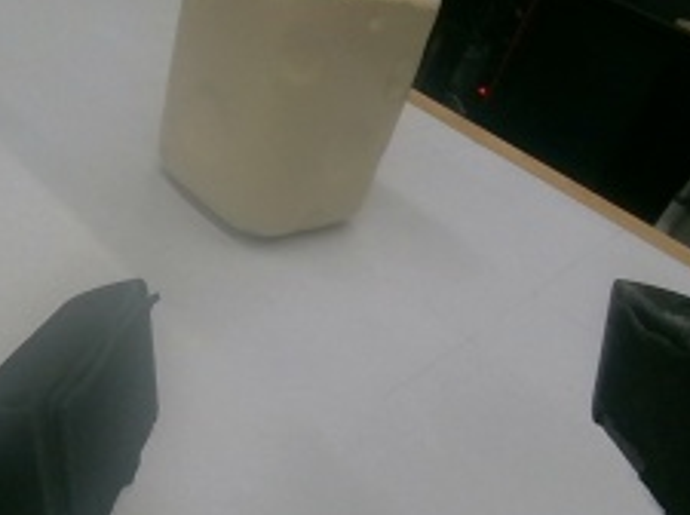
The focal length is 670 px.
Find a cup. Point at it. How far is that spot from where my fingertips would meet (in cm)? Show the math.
Where the fingertips would meet: at (377, 341), depth ≈ 11.2 cm
Cup: at (289, 87), depth ≈ 24.2 cm
Forward = object depth - fingertip depth = 24.2 - 11.2 = 13.0 cm
Right of the fingertips ≈ -2.1 cm
Down from the fingertips ≈ -8.5 cm
Total distance = √(forward² + right² + down²) = √(13.0² + (-2.1)² + (-8.5)²) = 15.7 cm
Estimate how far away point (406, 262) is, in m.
0.315
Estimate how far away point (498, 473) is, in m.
0.221
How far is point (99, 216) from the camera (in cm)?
26.9
